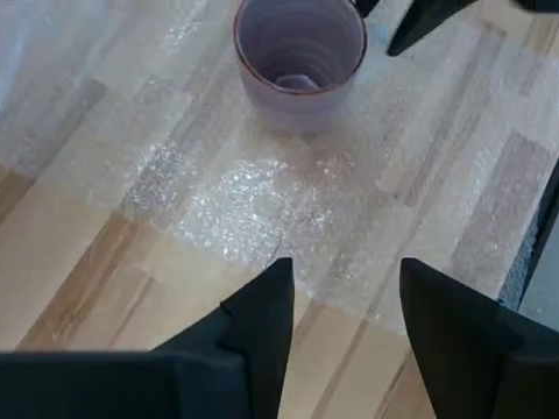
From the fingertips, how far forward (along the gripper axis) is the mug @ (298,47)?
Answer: approx. 9.5 inches
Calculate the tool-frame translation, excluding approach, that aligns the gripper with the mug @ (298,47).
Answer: 1.0 inches left, 3.1 inches up
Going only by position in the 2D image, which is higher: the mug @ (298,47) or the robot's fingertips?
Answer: the mug @ (298,47)
